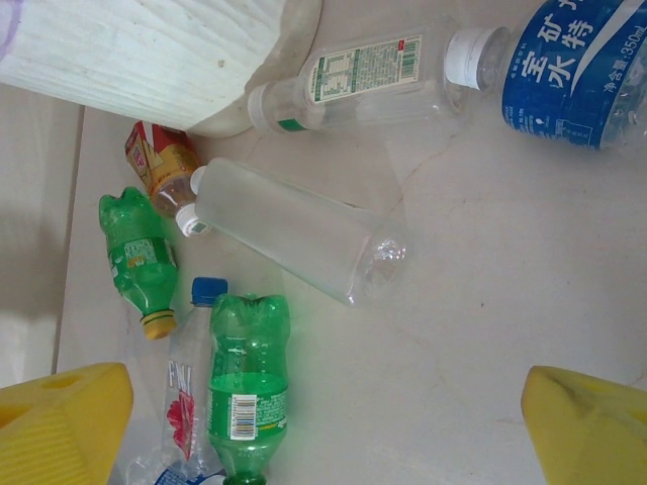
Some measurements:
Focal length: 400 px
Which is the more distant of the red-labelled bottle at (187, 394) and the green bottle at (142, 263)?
The farther one is the green bottle.

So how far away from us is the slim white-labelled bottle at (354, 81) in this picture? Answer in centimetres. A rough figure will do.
It's 24 centimetres away.

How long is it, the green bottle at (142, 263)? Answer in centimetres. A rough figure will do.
16 centimetres end to end.

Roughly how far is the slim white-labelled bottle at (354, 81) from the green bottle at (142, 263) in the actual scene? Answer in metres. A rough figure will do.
approx 0.27 metres

